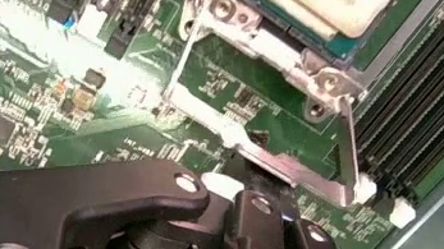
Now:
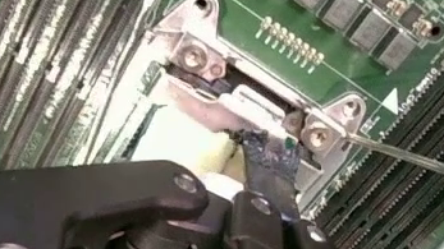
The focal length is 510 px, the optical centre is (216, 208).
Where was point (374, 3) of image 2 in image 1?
out of view
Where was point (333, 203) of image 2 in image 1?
out of view
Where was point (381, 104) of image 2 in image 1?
out of view
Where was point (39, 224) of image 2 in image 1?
on the gripper
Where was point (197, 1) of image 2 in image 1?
out of view
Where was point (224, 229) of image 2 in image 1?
on the gripper
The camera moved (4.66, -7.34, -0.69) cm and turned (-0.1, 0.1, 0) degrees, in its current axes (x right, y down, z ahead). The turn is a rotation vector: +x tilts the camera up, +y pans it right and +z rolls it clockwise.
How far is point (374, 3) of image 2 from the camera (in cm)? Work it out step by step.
Match in image 1: out of view, so can't triangulate
Depth ≈ 14.4 cm
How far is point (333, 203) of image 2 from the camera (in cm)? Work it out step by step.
Match in image 1: out of view, so can't triangulate
Depth ≈ 17.8 cm
